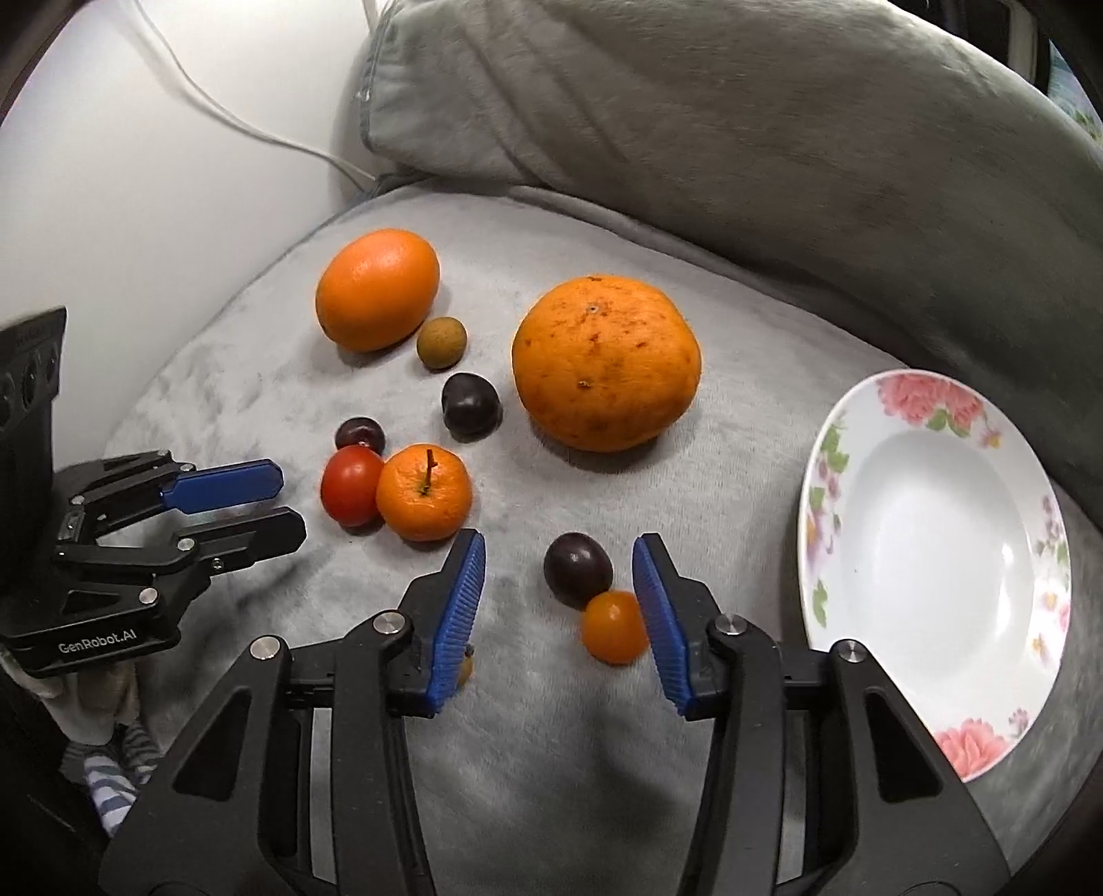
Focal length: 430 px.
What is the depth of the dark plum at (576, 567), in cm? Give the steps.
Real size ~ 2.2 cm
Opposite edges: (550, 589), (602, 548)
Apparent size = sqrt((602 - 550)**2 + (589 - 548)**2) = 66 px
Depth = focal length * real size / apparent size = 430 * 2.2 / 66 = 14.3 cm
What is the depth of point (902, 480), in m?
0.140
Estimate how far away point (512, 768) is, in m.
0.107
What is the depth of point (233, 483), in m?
0.147
